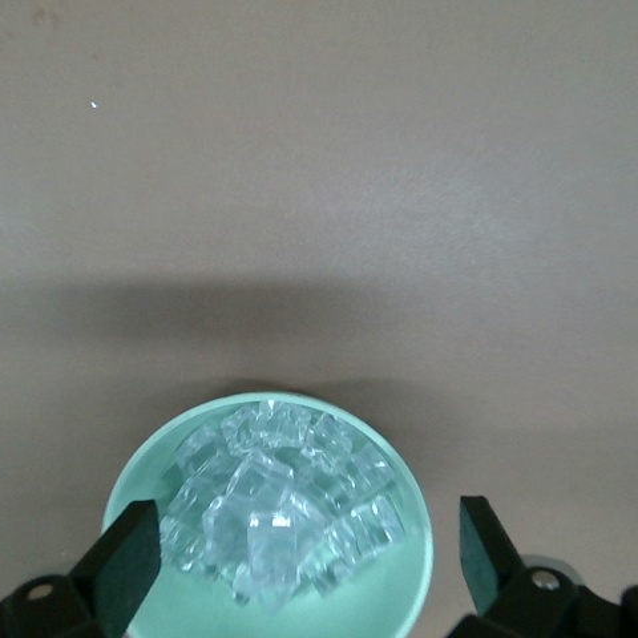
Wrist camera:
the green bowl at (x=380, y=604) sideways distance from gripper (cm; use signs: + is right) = 2.7
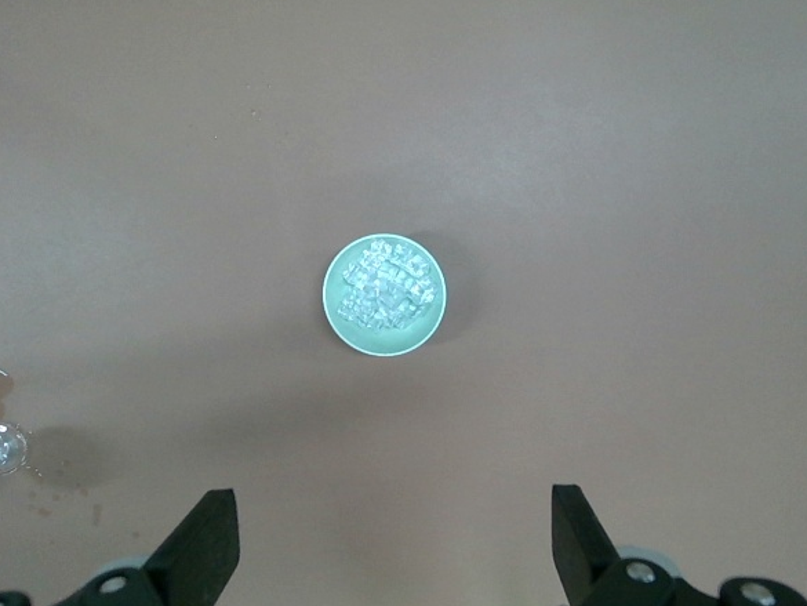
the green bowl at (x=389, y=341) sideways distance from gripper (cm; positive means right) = -3.2
